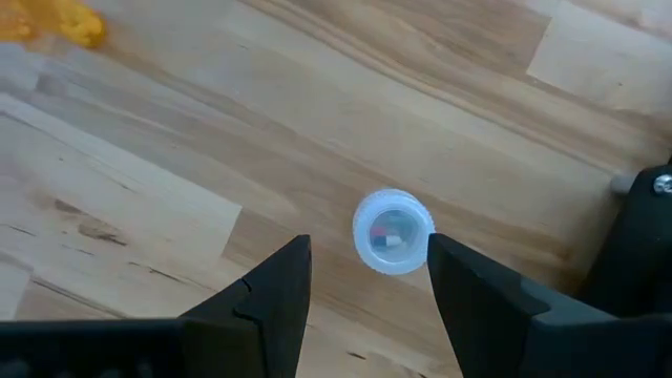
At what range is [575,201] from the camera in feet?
0.602

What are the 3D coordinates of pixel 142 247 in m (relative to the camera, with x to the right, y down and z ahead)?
(-0.118, 0.034, 0.199)

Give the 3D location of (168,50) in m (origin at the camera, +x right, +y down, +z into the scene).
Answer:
(-0.101, -0.081, 0.196)

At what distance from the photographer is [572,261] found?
18.4 centimetres

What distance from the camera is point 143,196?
19.8 cm

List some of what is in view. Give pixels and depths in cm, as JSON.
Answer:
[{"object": "white cap", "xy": [392, 231], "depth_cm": 18.2}]

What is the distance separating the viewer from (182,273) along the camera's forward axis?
0.649 ft

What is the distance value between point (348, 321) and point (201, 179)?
0.117m

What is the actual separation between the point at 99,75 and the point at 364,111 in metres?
0.158

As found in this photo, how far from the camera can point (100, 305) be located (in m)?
0.201

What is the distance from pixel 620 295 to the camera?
0.527 ft

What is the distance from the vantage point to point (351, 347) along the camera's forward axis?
193mm

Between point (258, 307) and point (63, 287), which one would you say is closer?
point (258, 307)

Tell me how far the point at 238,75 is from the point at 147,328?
0.596ft

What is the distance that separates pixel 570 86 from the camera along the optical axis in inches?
7.19

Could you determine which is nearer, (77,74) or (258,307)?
(258,307)

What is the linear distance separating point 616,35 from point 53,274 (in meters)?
0.348

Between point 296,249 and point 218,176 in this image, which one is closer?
point 296,249
